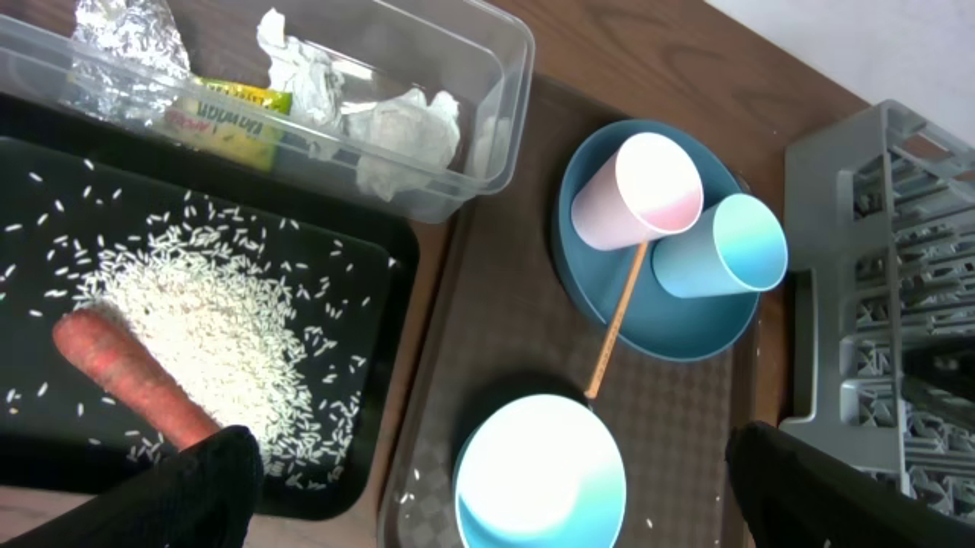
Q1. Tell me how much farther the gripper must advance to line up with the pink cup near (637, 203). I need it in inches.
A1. Around 10.7 in

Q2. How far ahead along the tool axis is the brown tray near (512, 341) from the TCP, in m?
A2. Around 0.246 m

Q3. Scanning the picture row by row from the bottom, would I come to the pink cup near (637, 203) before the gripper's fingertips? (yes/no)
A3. No

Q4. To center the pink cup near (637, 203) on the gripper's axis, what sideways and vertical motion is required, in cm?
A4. 10.5 cm to the right, 3.8 cm down

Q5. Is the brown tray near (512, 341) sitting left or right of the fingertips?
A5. Right

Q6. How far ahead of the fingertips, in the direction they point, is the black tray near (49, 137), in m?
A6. Around 0.228 m

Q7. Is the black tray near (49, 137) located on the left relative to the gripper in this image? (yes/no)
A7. Yes

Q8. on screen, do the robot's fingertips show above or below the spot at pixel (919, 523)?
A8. Above

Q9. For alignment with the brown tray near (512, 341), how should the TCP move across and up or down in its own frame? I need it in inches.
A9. 0.7 in to the right, 5.5 in down

